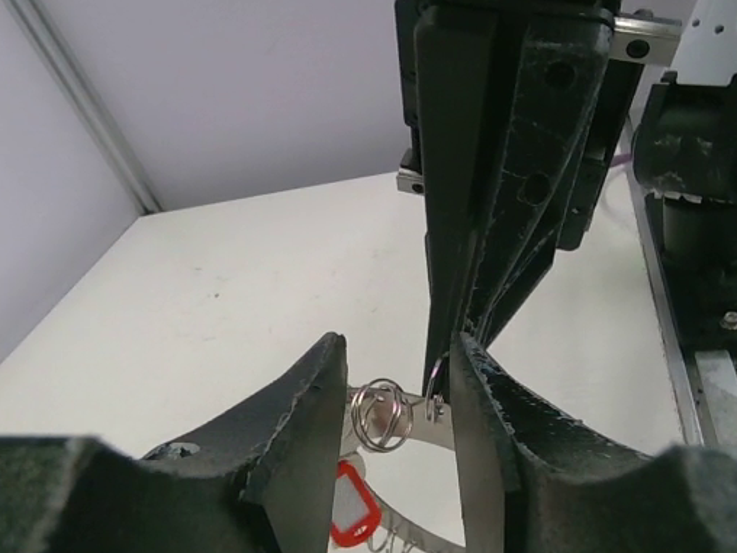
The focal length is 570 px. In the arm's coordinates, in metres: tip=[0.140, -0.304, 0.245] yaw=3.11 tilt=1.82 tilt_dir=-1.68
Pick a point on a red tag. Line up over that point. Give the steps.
Red tag: pixel (348, 505)
Where the gripper would land: below the image
Error right in the image ≈ -0.041 m
Error up in the image ≈ 0.006 m
Image right, in the arm's axes = (cos(yaw), sin(yaw)) = (cos(3.11), sin(3.11)) = (-1.000, 0.032)
Image up, in the arm's axes = (-sin(yaw), cos(yaw)) = (-0.032, -1.000)
Move = error right × image right + error up × image up = -0.041 × (-1.000, 0.032) + 0.006 × (-0.032, -1.000) = (0.041, -0.007) m
Goal = tip + move = (0.140, -0.304) + (0.041, -0.007) = (0.181, -0.311) m
Length of the move = √(0.041² + (-0.007)²) = 0.042 m
Lined up before moving (within 0.02 m)? 0.042 ≥ 0.02, so no
